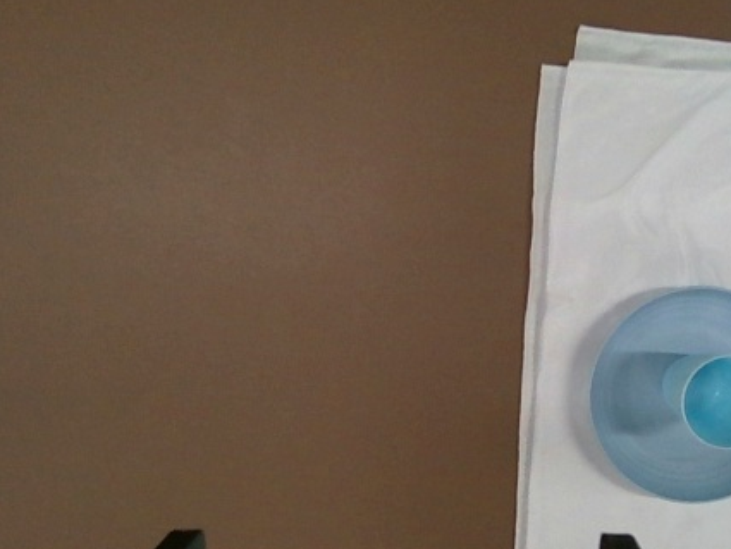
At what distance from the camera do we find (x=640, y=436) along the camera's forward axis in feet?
1.894

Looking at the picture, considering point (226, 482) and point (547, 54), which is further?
point (226, 482)

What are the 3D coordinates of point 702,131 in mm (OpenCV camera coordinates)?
(302, -129, 575)

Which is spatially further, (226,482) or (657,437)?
(226,482)

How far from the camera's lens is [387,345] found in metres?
0.614

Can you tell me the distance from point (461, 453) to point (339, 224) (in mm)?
239

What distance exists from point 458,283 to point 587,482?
0.728 ft

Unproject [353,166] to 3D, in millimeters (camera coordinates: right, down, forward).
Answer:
(-9, -97, 616)

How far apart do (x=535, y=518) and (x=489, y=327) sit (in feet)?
0.607

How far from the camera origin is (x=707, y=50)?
0.575 metres

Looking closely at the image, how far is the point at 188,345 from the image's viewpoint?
636 millimetres

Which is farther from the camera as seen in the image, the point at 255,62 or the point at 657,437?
the point at 255,62

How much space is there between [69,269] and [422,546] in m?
0.416

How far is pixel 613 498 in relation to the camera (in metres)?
0.587

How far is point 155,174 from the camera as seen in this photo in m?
0.638

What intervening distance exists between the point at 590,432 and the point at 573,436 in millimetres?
16

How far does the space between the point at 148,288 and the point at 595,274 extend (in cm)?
41.0

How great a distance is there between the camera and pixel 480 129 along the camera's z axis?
0.601 m

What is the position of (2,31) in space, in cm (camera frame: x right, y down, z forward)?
(-32.3, -21.6, 65.3)

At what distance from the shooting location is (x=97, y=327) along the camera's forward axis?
0.646 meters

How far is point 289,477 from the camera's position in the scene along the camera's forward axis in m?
0.625
